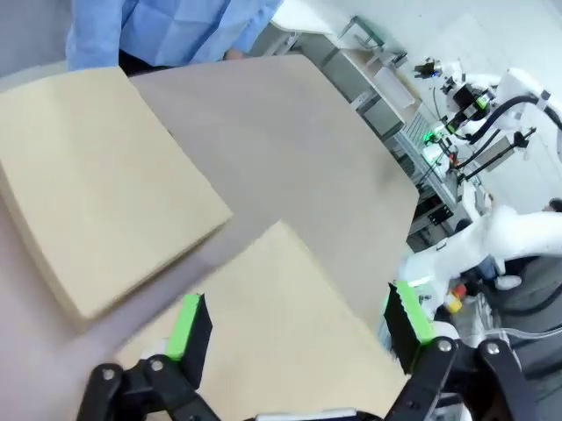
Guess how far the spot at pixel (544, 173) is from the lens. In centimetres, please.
around 230.9 cm

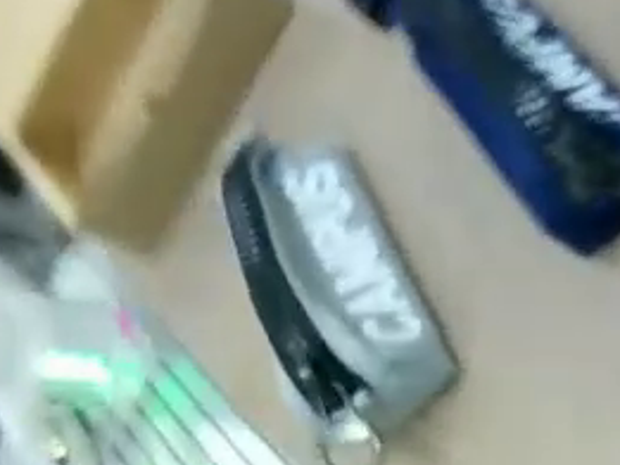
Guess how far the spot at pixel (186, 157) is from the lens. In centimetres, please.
around 70.4 cm

